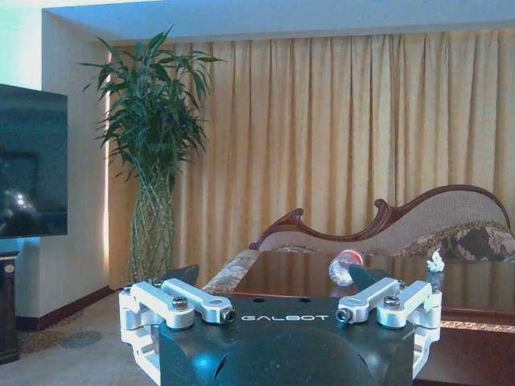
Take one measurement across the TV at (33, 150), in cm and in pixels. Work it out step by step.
Actual size ≈ 92.6 cm
Opposite edges: (33, 90), (33, 236)
Size in the image = 236 − 90 = 146 px
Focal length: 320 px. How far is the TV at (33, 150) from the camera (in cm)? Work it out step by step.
Distance from the camera = focal length × actual size ÷ size in the image = 320 × 92.6 ÷ 146 = 203.0 cm
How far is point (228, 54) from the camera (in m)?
2.81
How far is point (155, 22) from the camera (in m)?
2.41
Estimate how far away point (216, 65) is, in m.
2.82
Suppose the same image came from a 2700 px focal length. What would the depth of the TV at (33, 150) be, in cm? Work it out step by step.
Distance from the camera = focal length × actual size ÷ size in the image = 2700 × 92.6 ÷ 146 = 1712.5 cm
